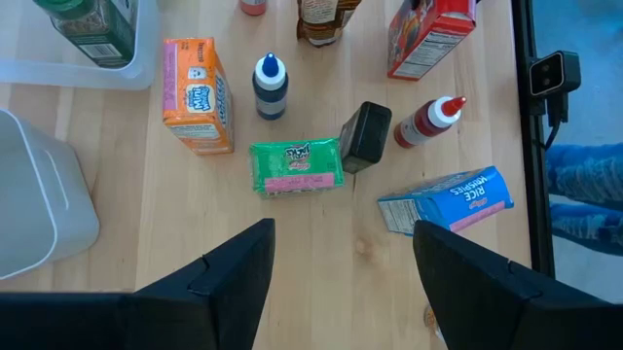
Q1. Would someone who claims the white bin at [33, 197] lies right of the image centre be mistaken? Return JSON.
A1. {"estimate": "yes"}

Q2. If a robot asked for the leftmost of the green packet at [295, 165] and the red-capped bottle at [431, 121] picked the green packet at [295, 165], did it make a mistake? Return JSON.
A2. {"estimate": "no"}

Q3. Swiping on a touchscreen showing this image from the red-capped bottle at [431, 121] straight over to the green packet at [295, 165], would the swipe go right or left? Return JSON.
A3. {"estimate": "left"}

